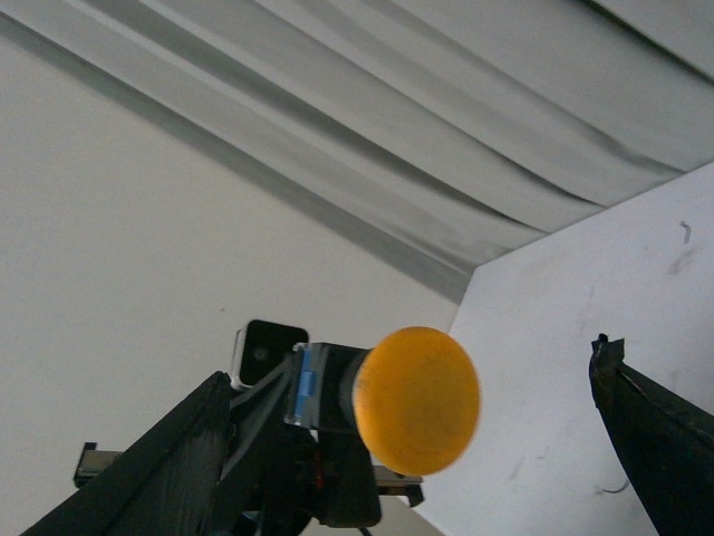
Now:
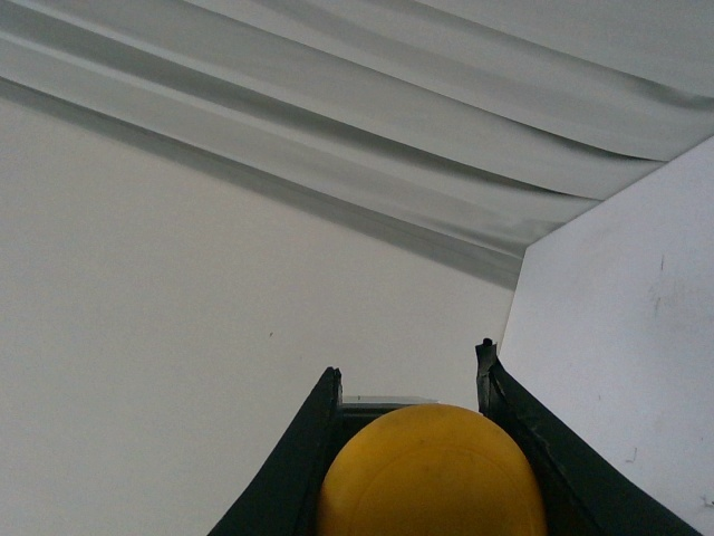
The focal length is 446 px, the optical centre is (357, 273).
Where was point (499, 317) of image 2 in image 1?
[442, 327]
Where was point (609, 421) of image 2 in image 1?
[528, 424]
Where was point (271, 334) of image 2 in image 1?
[223, 310]
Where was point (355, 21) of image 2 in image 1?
[365, 27]
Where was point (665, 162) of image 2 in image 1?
[606, 207]
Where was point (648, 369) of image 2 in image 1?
[567, 380]
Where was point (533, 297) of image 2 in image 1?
[476, 312]
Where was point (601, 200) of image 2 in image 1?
[549, 233]
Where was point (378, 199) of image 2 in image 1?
[349, 198]
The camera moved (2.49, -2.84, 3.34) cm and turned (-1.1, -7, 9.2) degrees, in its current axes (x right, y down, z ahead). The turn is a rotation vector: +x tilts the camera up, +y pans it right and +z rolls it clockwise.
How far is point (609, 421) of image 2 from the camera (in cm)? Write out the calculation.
Match in image 1: (528, 424)
Lens distortion: small
Corrected for the turn = (528, 424) rotated by (1.1, 7, -9.2) degrees = (616, 388)
Disparity in y = 388 - 421 = -33 px
Pixels from centre = 388 - 273 = 115 px
Depth = (focal length × move down - pixels from centre × move ahead) / disparity = (446 × (-2.84) - 115 × 3.34) / (-33) = (-1266.64 - 384.1) / (-33) = -1650.74 / (-33) = 50.0 cm
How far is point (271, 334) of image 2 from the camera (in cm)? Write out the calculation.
Match in image 1: (223, 310)
Lens distortion: small
Corrected for the turn = (223, 310) rotated by (1.1, 7, -9.2) degrees = (287, 317)
Disparity in y = 317 - 334 = -17 px
Pixels from centre = 317 - 273 = 44 px
Depth = (focal length × move down - pixels from centre × move ahead) / disparity = (446 × (-2.84) - 44 × 3.34) / (-17) = (-1266.64 - 146.96) / (-17) = -1413.6 / (-17) = 83.2 cm
